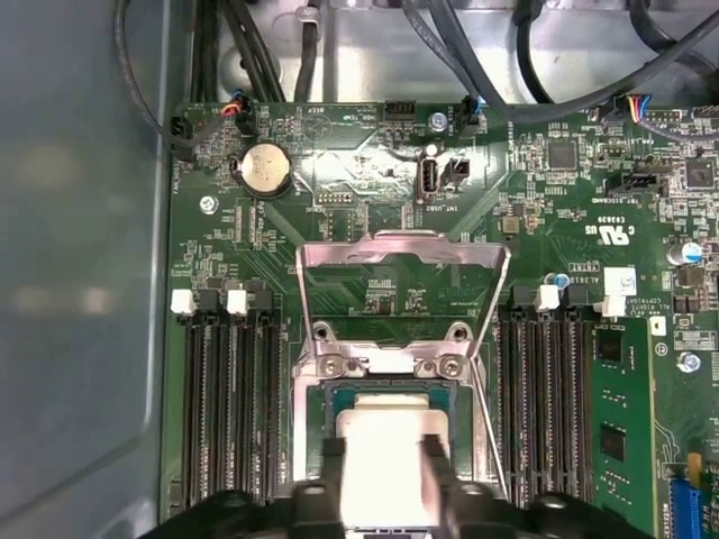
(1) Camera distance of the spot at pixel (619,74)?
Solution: Around 20.2 centimeters
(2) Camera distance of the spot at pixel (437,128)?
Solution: Around 18.5 centimeters
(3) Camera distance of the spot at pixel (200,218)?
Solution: Around 18.2 centimeters
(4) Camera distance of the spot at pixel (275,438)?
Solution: Around 17.3 centimeters
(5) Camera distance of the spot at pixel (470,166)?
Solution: Around 18.5 centimeters
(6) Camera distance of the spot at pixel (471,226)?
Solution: Around 18.3 centimeters
